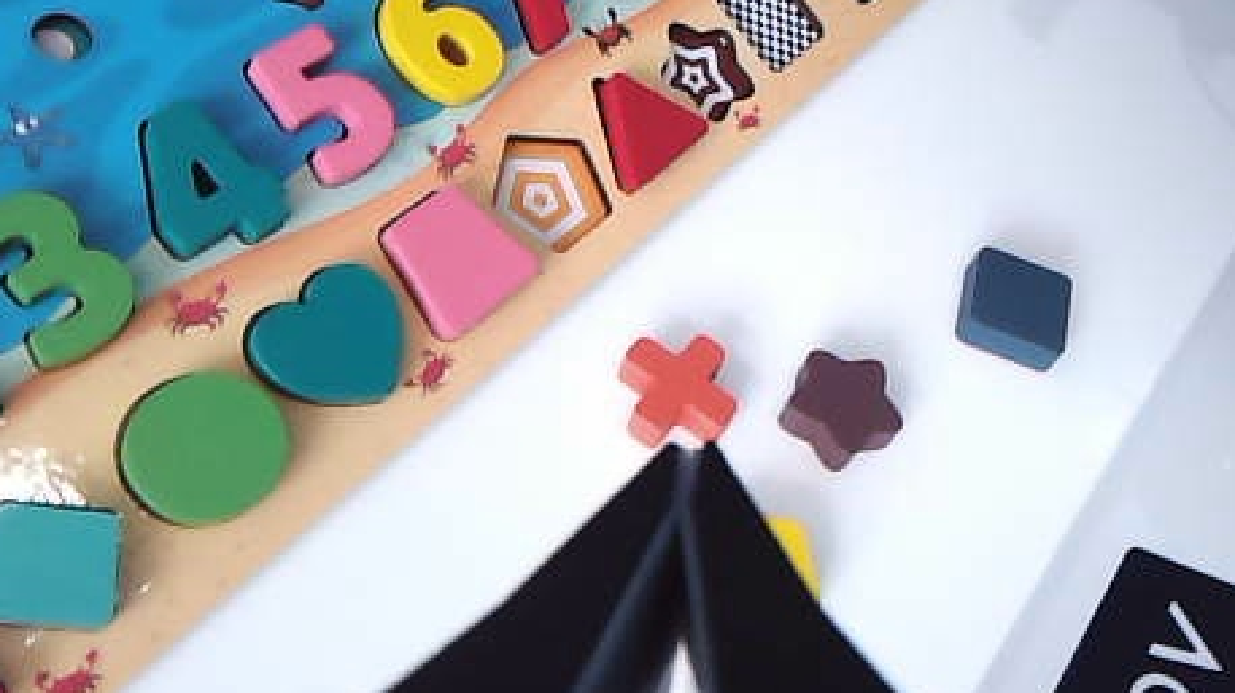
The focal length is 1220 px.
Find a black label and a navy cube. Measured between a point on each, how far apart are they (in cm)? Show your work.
Black label: pixel (1168, 691), depth ≈ 38.3 cm
Navy cube: pixel (1012, 314), depth ≈ 39.6 cm
Difference across the image ≈ 12.6 cm
Depth difference = 39.6 − 38.3 = 1.3 cm
Distance = √(difference across the image² + depth difference²) = √(12.6² + 1.3²) = 12.7 cm
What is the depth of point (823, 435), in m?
0.361
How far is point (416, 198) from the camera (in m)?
0.361
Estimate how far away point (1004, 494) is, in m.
0.382
